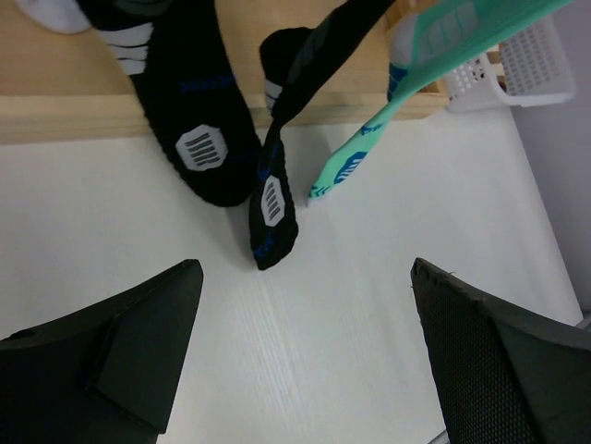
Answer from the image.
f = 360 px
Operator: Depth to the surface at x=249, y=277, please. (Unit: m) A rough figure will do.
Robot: Roughly 0.37m.
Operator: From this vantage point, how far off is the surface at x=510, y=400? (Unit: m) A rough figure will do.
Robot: Close to 0.08m.
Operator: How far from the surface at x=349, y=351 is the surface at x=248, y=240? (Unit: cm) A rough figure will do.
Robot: My estimate is 17cm.
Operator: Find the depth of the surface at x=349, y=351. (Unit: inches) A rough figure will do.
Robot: Maybe 16in.
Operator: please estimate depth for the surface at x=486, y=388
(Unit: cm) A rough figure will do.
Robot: It's about 9cm away.
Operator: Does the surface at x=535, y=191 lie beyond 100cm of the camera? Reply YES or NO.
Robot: NO
